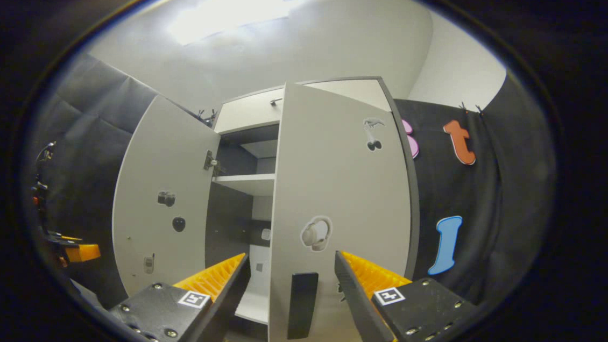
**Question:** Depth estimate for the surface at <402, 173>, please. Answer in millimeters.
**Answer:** 299 mm.

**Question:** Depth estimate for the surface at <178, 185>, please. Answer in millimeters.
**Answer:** 314 mm.

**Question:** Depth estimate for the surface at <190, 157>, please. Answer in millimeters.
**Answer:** 356 mm.

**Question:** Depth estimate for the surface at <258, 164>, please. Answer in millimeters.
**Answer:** 734 mm.

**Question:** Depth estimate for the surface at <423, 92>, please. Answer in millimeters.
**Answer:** 1424 mm.

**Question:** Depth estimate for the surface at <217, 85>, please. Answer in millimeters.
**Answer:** 1737 mm.

